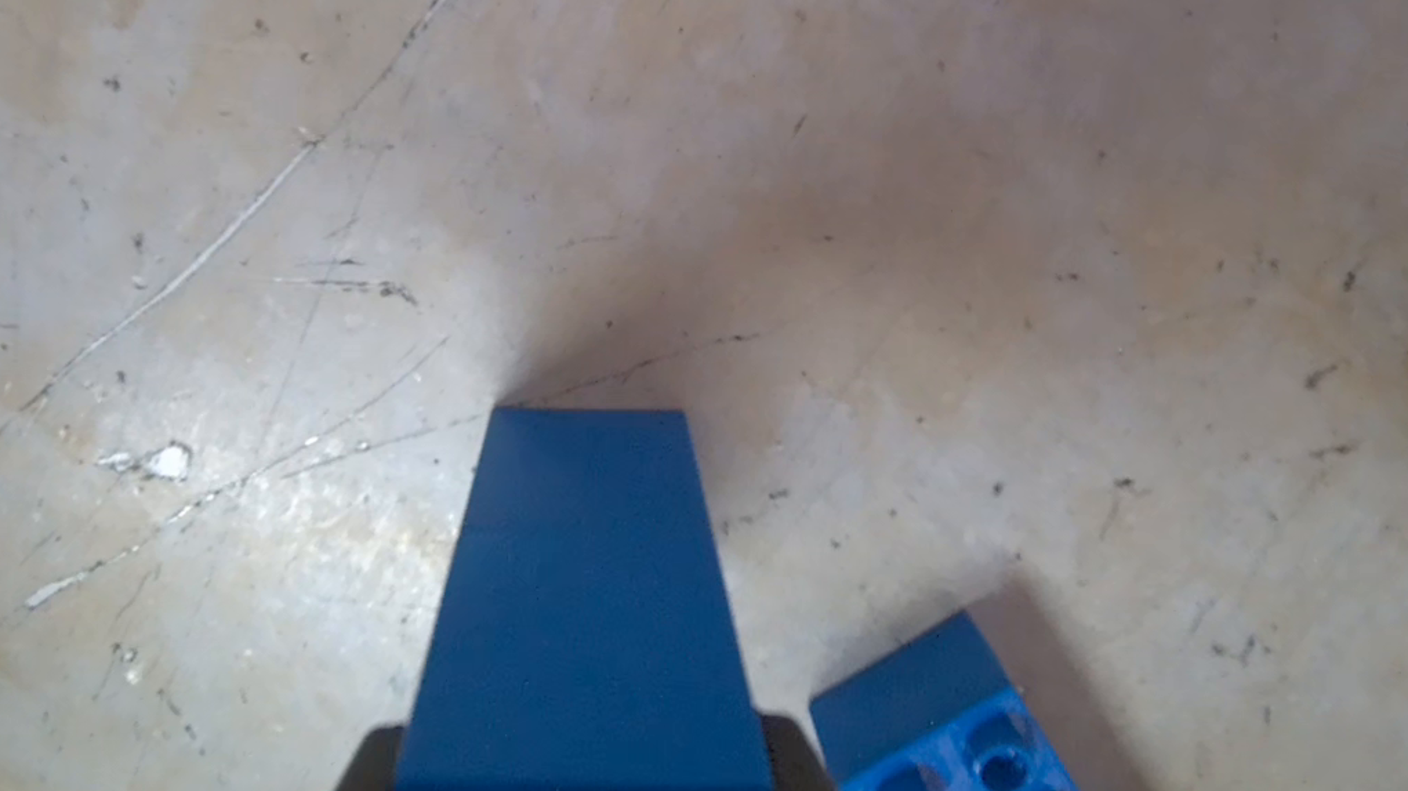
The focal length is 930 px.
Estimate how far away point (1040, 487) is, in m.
0.154
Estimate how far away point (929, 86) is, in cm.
14.1
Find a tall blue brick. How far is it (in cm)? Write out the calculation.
Position in the image: (584, 779)
Edge pixels: (400, 757), (768, 766)
Size in pixels = sqrt((768 - 400)^2 + (766 - 757)^2) = 368 px
True size: about 3.1 cm
Depth = focal length * true size / size in pixels = 930 * 3.1 / 368 = 7.8 cm
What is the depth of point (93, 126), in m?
0.144
